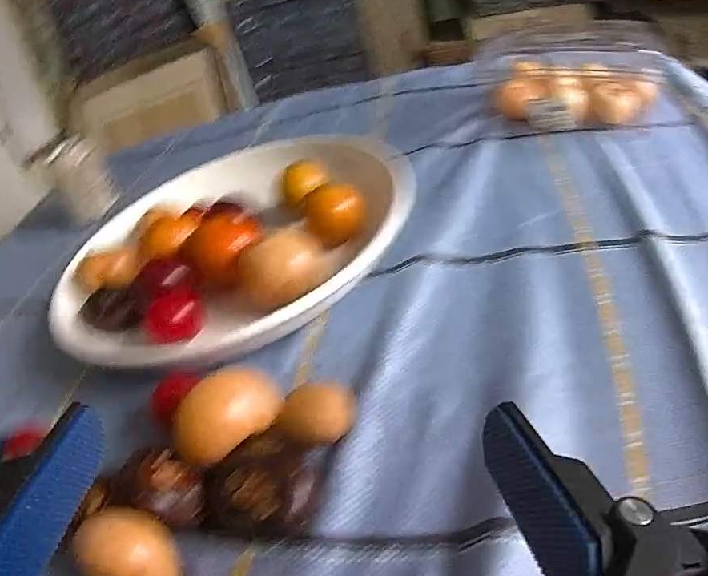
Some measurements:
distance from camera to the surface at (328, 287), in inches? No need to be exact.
9 inches.

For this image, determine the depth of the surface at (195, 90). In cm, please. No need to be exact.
130 centimeters.

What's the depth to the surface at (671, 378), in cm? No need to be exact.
18 centimeters.

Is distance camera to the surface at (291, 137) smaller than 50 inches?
Yep.

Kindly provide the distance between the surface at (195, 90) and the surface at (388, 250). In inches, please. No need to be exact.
49 inches.

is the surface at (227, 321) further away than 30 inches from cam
Nope.

